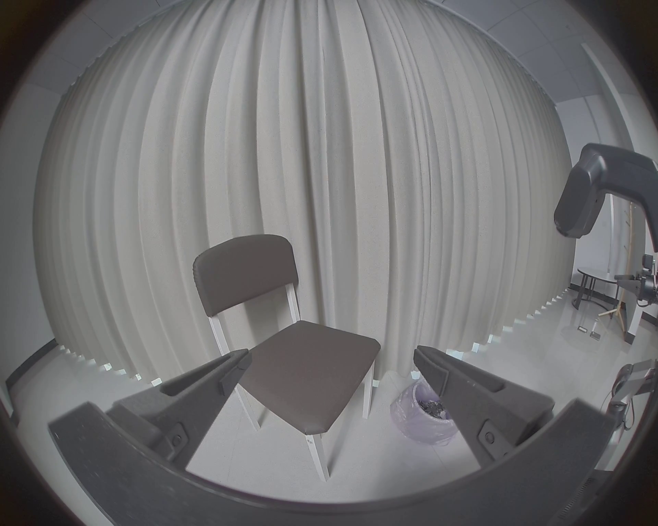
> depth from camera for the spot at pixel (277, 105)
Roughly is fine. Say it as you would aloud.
Five hundred seventy-four millimetres.
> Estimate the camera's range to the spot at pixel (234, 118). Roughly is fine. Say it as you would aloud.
Five hundred fifty-one millimetres.
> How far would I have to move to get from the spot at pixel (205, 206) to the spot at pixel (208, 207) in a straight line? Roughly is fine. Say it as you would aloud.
Twenty-eight millimetres.
